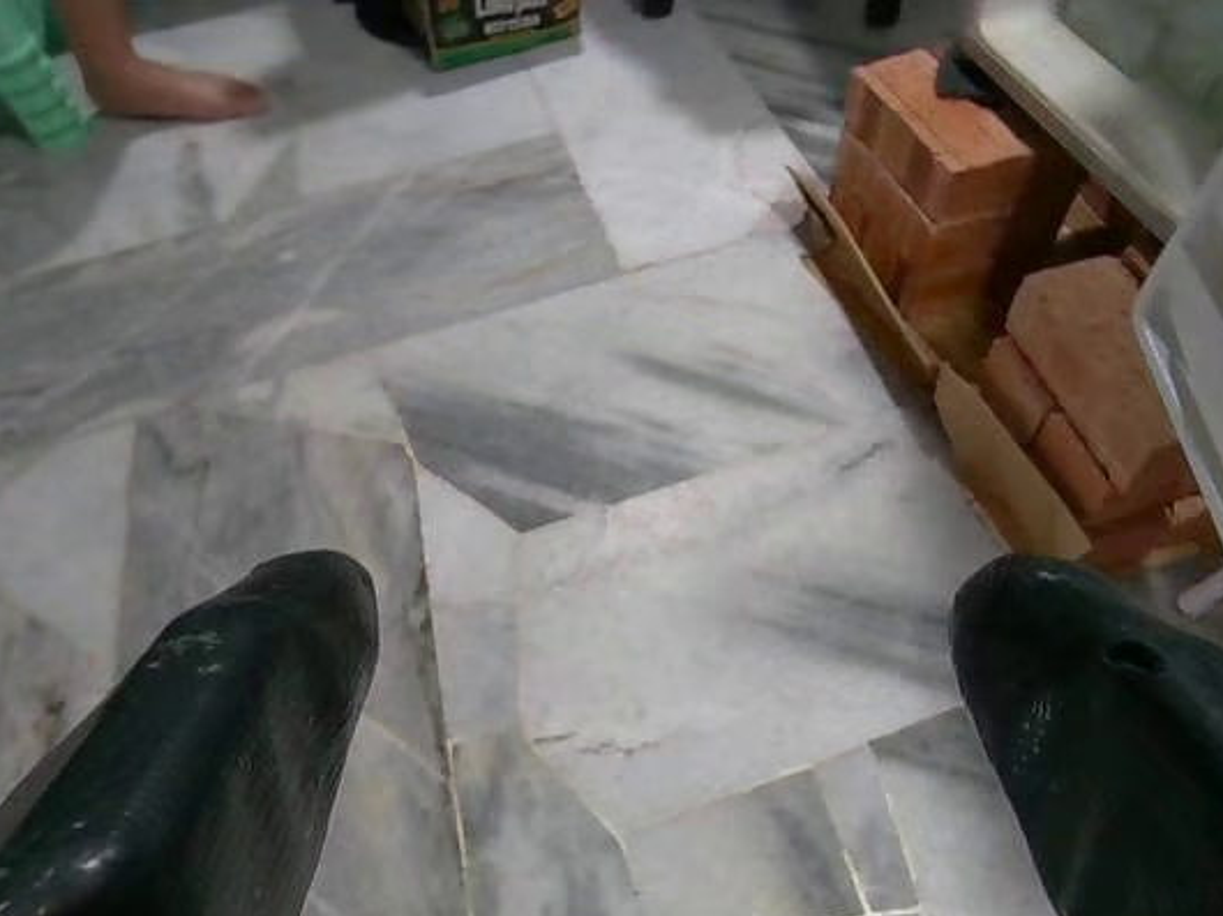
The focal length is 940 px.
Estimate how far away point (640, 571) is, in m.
0.88
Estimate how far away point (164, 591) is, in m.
0.90
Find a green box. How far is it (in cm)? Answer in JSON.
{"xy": [462, 35], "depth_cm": 127.1}
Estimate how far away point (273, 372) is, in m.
1.03
